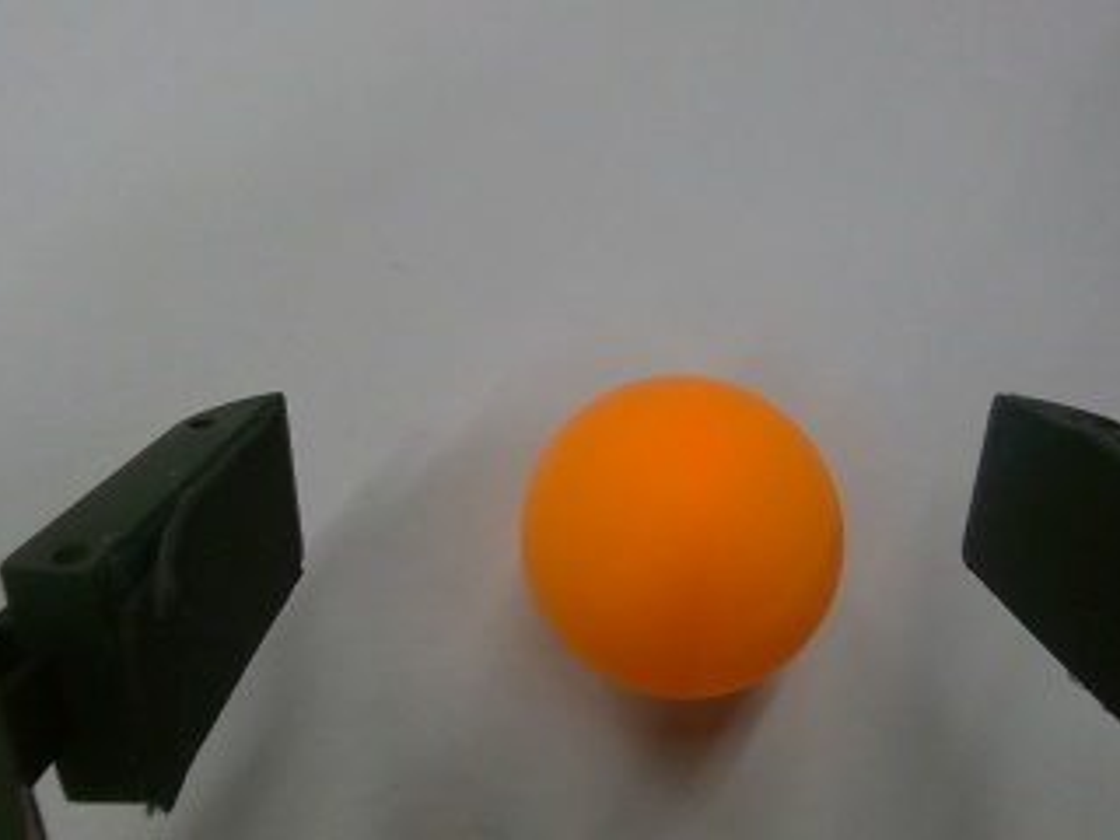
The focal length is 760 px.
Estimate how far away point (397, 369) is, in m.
0.126
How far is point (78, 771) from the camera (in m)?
0.064
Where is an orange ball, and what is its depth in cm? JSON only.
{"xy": [680, 533], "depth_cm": 8.3}
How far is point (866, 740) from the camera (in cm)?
10.7
